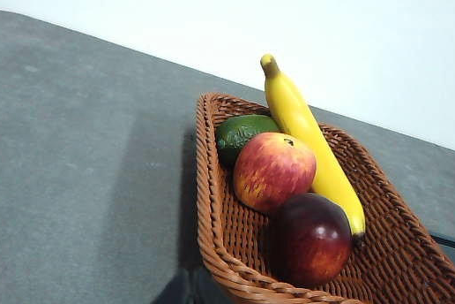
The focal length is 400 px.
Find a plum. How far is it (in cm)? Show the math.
Pixel: (312, 239)
Edges: (269, 227), (349, 254)
Size in pixels = sqrt((349 - 269)^2 + (254 - 227)^2) = 84 px
Physical size: about 5.8 cm
Depth = focal length * physical size / size in pixels = 400 * 5.8 / 84 = 27.6 cm
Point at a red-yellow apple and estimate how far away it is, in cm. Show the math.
Pixel: (273, 171)
Edges: (261, 211), (286, 134)
Size in pixels = sqrt((286 - 261)^2 + (211 - 134)^2) = 81 px
Physical size: about 7.2 cm
Depth = focal length * physical size / size in pixels = 400 * 7.2 / 81 = 35.6 cm
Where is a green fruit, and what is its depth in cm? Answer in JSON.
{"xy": [243, 134], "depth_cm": 39.4}
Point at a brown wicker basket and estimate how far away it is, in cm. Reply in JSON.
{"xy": [292, 303], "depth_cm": 21.3}
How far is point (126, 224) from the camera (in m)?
0.315
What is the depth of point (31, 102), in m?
0.426
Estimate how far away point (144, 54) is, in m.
0.697
